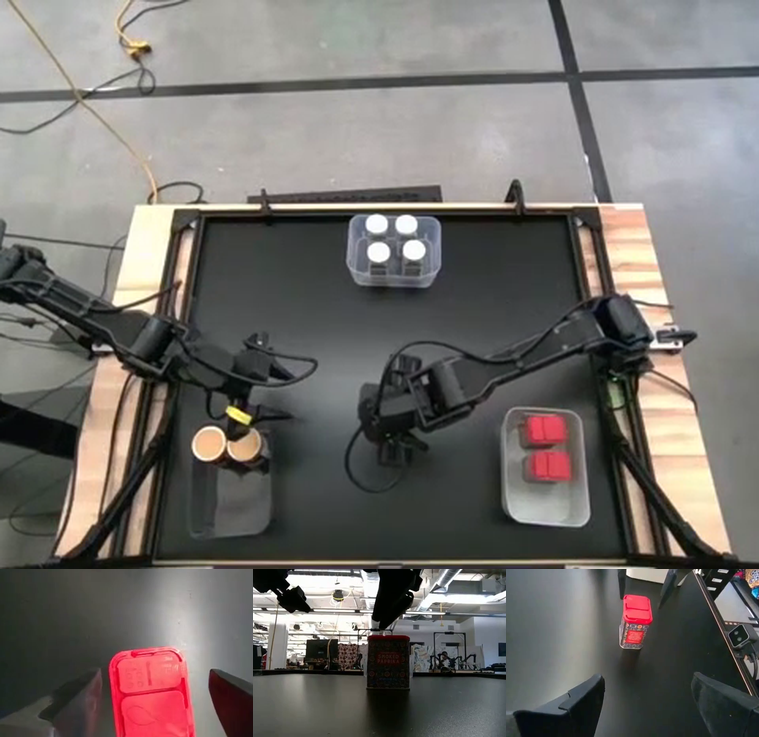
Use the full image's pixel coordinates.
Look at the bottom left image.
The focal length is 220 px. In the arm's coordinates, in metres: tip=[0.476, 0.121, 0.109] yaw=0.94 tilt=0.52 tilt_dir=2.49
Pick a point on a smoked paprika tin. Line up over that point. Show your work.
Smoked paprika tin: pixel (152, 700)
Spot straight below the gripper: (153, 676)
Offset right in the picture ≈ -0.001 m
Offset up in the picture ≈ -0.013 m
Picture right, in the arm's axes = (cos(yaw), sin(yaw)) = (cos(0.94), sin(0.94)) = (0.590, 0.808)
Picture up, in the arm's axes = (-sin(yaw), cos(yaw)) = (-0.808, 0.590)
Move = offset right * picture right + offset up * picture up = -0.001 * (0.590, 0.808) + (-0.013) * (-0.808, 0.590) = (0.010, -0.008) m
Target = tip + move = (0.476, 0.121) + (0.010, -0.008) = (0.486, 0.113) m
Length of the move = sqrt(0.010^2 + (-0.008)^2) = 0.013 m
Lined up to begin with (within 0.02 m)? 0.013 < 0.02, so yes
